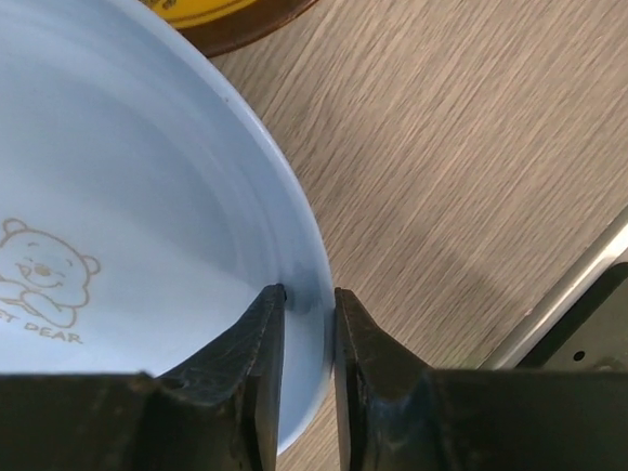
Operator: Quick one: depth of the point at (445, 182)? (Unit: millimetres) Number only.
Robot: 184
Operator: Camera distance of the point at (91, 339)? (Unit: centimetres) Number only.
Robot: 16.9
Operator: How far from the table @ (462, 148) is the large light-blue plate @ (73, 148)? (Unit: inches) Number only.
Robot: 5.3
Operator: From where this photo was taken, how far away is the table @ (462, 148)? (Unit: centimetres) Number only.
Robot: 17.9
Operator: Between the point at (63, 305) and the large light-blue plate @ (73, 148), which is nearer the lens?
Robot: large light-blue plate @ (73, 148)
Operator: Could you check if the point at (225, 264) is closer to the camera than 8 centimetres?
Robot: nope
